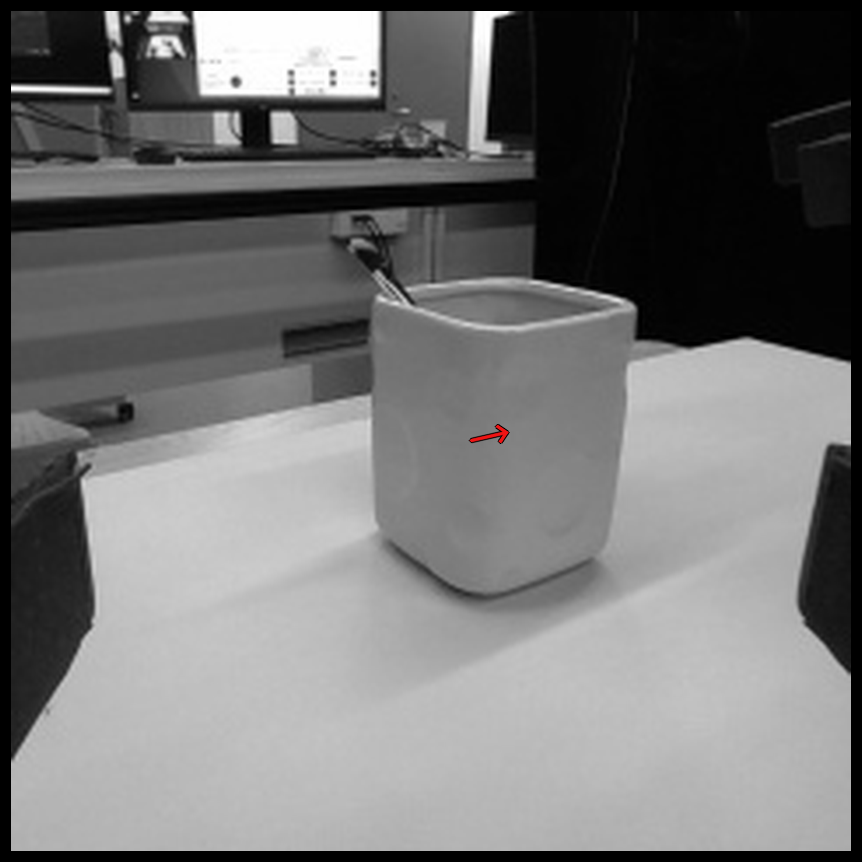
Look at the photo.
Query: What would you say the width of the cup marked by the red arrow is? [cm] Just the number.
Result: 9.9
